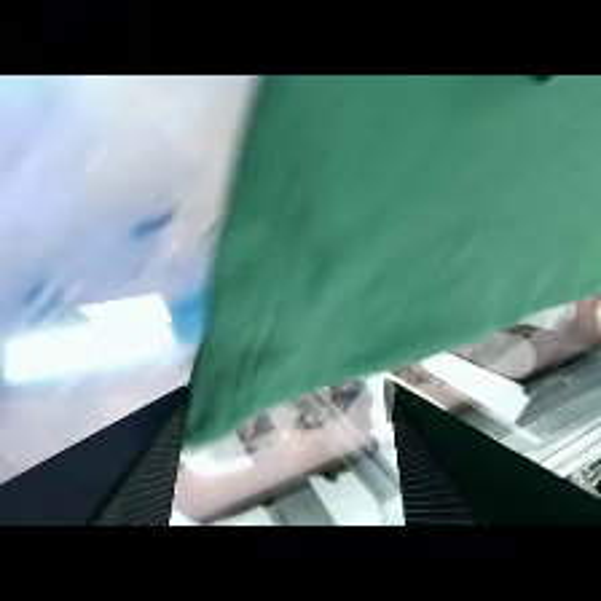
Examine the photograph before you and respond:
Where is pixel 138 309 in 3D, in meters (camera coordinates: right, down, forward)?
(-0.038, 0.000, 0.171)

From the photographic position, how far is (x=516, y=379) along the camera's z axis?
406 millimetres

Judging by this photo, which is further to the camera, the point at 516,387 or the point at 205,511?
the point at 516,387

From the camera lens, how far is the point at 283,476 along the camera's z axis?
11.27 inches

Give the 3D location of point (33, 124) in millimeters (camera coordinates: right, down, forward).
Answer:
(-48, -36, 126)

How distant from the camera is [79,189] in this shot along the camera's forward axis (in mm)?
135

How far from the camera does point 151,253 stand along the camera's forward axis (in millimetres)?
159

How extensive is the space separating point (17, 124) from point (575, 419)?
0.47 metres

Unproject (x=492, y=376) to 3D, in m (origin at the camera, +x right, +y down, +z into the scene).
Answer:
(0.123, 0.039, 0.375)

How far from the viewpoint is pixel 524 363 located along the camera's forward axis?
397mm

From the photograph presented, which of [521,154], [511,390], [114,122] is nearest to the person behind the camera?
[114,122]

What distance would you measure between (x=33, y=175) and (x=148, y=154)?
1.01 inches

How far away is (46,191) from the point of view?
0.433ft

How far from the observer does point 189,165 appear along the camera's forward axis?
14.9cm

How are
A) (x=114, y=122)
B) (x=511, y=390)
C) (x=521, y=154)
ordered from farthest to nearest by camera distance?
(x=511, y=390), (x=521, y=154), (x=114, y=122)

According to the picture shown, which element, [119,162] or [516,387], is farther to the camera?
[516,387]

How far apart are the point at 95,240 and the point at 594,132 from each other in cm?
21.2

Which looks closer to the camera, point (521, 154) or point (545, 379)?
point (521, 154)

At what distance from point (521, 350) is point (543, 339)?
0.02 m

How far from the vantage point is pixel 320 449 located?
291 mm

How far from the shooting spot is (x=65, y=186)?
0.13 meters
